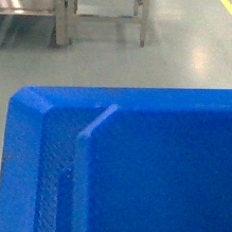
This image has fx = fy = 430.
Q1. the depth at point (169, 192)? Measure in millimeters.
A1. 63 millimeters

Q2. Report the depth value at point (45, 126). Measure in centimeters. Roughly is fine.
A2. 6 centimeters

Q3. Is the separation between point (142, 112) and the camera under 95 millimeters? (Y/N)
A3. Y

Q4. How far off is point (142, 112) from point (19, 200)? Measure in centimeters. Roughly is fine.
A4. 2 centimeters

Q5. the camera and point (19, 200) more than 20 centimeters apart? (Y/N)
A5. N

